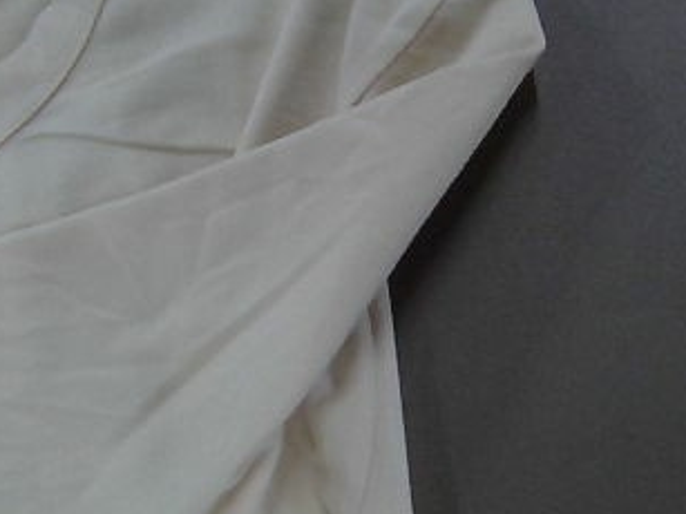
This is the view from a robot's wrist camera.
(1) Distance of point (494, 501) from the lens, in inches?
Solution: about 9.9in
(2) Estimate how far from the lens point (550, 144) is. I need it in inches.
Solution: about 10.3in
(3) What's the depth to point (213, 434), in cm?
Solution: about 25.9cm
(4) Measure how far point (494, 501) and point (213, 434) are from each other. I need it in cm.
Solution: about 7.3cm
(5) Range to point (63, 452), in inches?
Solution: about 11.0in
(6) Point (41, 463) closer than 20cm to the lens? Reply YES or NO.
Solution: NO
